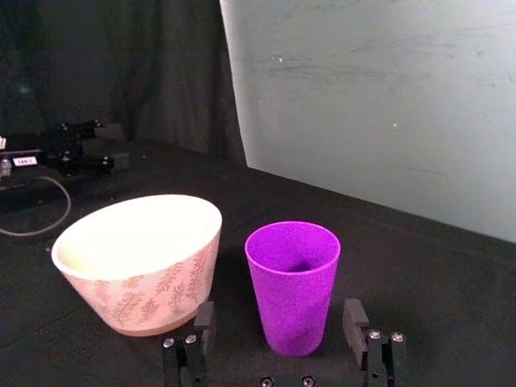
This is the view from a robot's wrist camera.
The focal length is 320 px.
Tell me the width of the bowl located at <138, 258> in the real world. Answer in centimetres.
~11.5 centimetres
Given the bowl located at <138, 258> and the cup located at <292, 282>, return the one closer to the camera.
the cup
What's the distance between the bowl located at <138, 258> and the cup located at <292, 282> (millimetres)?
~192 millimetres
